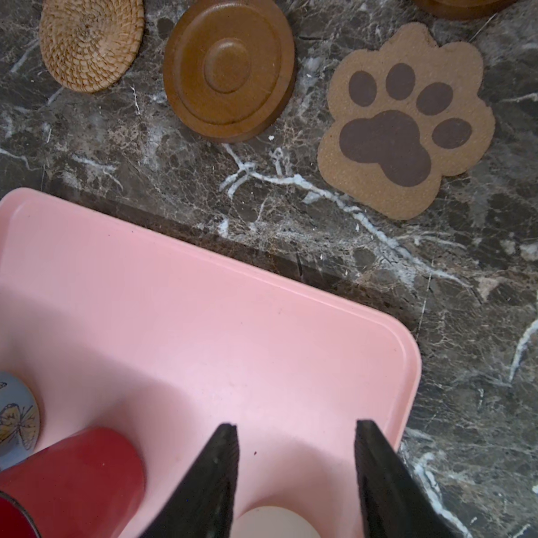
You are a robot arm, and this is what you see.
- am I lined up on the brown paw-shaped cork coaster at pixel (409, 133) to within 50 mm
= no
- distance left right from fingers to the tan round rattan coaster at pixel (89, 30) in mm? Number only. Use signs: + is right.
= -179
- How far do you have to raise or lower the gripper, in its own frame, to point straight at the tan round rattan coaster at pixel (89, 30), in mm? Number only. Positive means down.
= -142
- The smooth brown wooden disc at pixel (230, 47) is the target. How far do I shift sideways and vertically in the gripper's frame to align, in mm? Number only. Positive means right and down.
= (-50, -125)
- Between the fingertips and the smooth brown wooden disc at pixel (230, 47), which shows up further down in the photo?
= the fingertips
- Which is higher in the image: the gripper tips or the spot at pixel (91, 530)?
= the gripper tips
